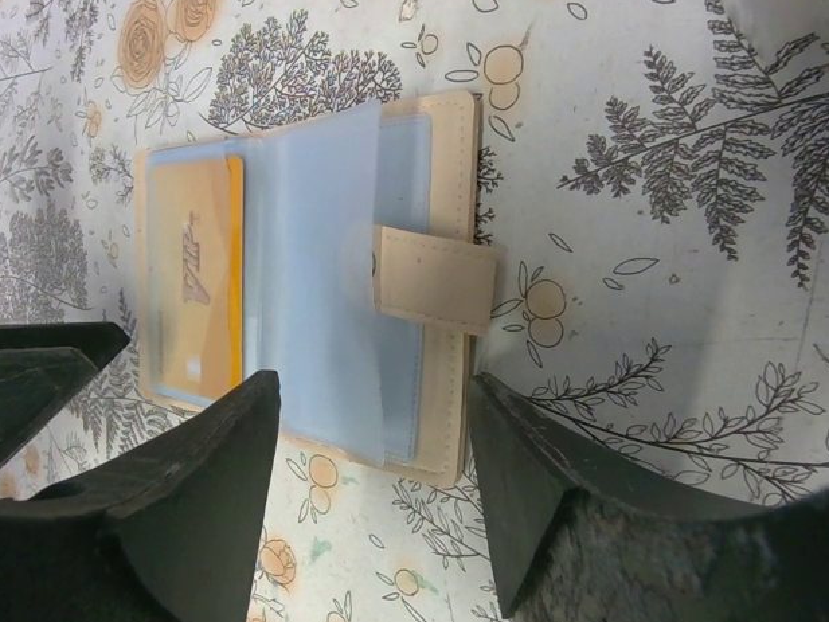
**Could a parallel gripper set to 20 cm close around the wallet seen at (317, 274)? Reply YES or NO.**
YES

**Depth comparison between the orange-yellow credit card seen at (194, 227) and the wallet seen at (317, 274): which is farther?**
The orange-yellow credit card is further.

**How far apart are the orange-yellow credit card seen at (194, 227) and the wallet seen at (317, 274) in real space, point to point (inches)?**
Estimated: 2.4 in.

